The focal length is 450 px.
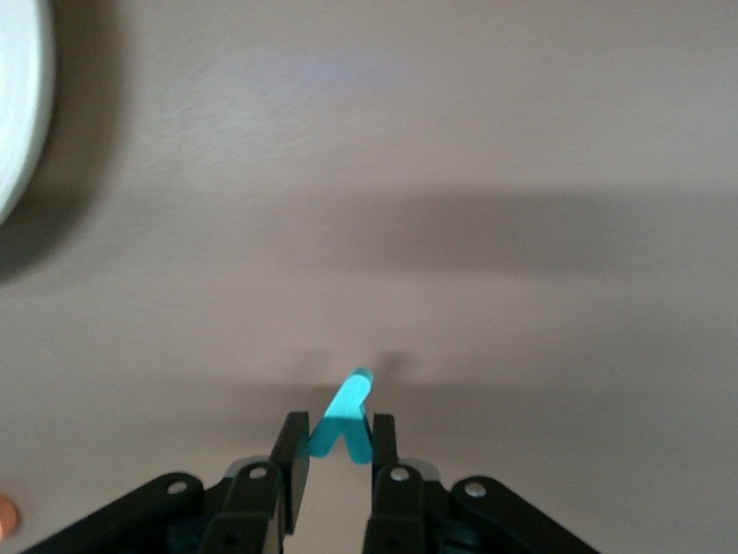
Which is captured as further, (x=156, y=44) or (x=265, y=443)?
(x=265, y=443)

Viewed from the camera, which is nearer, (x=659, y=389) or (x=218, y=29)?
(x=218, y=29)

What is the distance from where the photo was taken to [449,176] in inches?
6.44

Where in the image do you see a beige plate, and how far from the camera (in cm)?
(17,104), 15.2 cm

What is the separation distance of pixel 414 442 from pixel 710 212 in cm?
14.4

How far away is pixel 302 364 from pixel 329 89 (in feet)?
0.35

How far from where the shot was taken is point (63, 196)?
17.5cm

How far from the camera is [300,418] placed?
0.15 m

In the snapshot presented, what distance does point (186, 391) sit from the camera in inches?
7.52

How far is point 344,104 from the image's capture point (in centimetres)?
16.0

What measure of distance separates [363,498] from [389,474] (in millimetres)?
93

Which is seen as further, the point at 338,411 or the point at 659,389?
the point at 659,389

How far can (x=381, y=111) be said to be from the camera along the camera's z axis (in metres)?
0.16

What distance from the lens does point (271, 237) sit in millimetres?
173

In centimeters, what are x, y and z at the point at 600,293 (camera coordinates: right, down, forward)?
(8.7, 0.6, 17.0)

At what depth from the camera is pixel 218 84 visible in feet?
0.53

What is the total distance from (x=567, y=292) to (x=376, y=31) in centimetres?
11.8

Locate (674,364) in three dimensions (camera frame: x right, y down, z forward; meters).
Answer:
(0.119, 0.034, 0.174)
